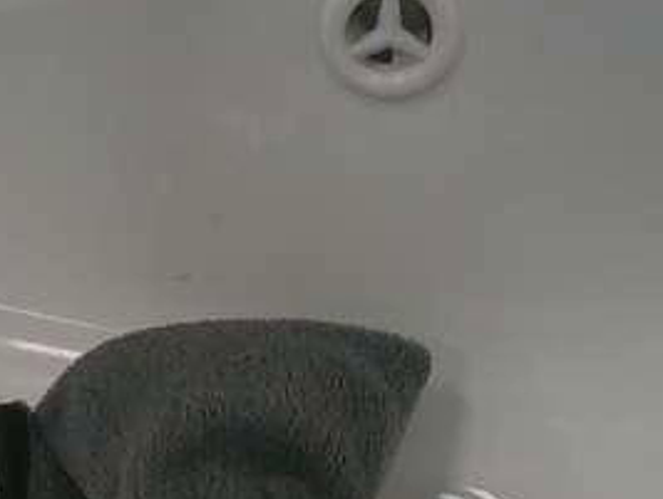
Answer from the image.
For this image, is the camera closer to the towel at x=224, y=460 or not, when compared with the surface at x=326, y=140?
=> Yep
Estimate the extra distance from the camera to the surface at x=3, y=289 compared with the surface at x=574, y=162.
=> In this image, the surface at x=3, y=289 is behind the surface at x=574, y=162 by roughly 0.035 m.
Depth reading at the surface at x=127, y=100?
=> The surface at x=127, y=100 appears at a camera distance of 0.224 m.
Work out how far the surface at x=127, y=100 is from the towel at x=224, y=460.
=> In the real scene, the surface at x=127, y=100 and the towel at x=224, y=460 are separated by 0.094 m, point to point.
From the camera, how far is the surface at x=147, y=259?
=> The surface at x=147, y=259 is at a depth of 0.240 m.
